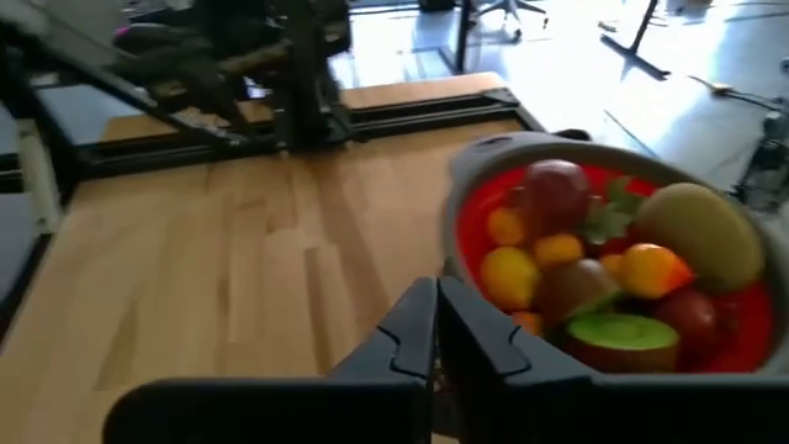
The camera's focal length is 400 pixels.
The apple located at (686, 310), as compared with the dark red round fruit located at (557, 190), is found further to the right in the image.
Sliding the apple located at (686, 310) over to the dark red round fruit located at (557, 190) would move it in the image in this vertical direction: up.
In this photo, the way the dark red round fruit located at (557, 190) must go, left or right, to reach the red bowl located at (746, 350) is right.
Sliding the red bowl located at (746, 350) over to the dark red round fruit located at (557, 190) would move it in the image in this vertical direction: up.
